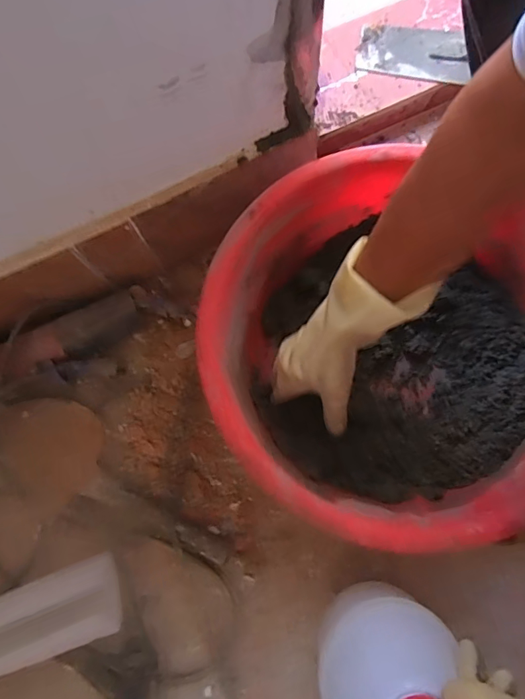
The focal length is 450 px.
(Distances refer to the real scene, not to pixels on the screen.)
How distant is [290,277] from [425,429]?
0.274 meters

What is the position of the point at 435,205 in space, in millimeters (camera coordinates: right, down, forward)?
(129, -107, 328)

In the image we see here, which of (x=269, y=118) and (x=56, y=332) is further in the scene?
(x=56, y=332)

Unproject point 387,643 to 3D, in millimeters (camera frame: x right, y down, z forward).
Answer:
(116, 272, 407)

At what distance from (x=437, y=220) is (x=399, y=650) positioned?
375mm

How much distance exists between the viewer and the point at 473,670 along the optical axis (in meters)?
0.353

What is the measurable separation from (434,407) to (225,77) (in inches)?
18.27

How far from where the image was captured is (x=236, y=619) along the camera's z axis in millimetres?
546

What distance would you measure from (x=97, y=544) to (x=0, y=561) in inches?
5.27

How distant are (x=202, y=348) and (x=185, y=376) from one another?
0.463 feet

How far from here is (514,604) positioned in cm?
53.4

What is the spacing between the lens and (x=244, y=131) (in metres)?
0.514

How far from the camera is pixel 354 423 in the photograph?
56.8cm

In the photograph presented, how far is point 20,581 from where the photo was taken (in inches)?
22.52

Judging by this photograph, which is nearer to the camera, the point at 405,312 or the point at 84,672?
the point at 405,312

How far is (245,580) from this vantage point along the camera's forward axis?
21.91 inches

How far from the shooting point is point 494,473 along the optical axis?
19.51 inches

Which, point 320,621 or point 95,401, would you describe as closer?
point 320,621

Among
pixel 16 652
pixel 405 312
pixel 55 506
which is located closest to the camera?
pixel 405 312

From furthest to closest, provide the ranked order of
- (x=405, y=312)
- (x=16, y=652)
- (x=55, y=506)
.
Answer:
(x=55, y=506)
(x=16, y=652)
(x=405, y=312)

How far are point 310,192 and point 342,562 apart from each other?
0.468 meters

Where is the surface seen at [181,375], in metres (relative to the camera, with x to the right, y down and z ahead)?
(-0.110, 0.036, 0.615)

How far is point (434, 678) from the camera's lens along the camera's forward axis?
14.34 inches
